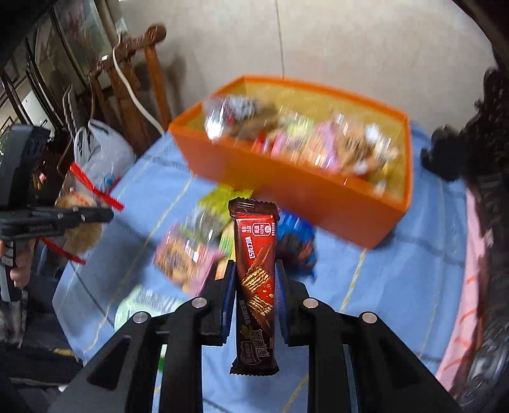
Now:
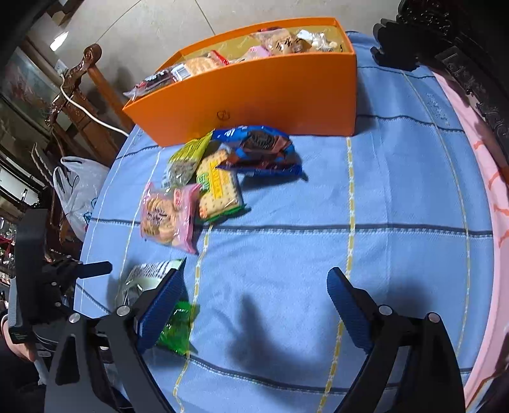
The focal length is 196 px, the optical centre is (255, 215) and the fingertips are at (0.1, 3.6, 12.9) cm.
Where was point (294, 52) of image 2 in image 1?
[356, 165]
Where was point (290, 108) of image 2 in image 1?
[329, 210]
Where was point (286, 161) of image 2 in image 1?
[307, 266]
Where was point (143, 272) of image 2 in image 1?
[148, 301]
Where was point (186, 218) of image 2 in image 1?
[203, 276]
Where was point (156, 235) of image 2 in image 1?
[169, 275]
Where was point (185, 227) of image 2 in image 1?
[200, 284]
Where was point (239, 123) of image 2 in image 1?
[277, 200]
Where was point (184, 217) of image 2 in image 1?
[201, 274]
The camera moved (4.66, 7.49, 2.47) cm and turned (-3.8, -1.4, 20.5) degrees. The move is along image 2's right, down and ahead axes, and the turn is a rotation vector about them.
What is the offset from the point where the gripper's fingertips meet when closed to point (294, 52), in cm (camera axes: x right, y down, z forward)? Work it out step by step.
Match in image 1: (356, 165)
Lens distortion: too large to triangulate
Depth ≈ 17.2 cm
Right of the camera ≈ 4.7 cm
Down from the camera ≈ -19.9 cm
Offset = (right, down, depth) - fingertips = (4.7, -19.9, 17.2) - (0.1, 3.6, 12.9) = (4.6, -23.5, 4.3) cm
Is that point where the fingertips would close? no
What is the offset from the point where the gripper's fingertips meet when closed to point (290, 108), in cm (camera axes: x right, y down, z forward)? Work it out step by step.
Match in image 1: (329, 210)
Lens distortion: too large to triangulate
Depth ≈ 19.8 cm
Right of the camera ≈ 4.0 cm
Down from the camera ≈ -12.3 cm
Offset = (right, down, depth) - fingertips = (4.0, -12.3, 19.8) - (0.1, 3.6, 12.9) = (3.9, -15.9, 6.9) cm
Is that point where the fingertips would close? no
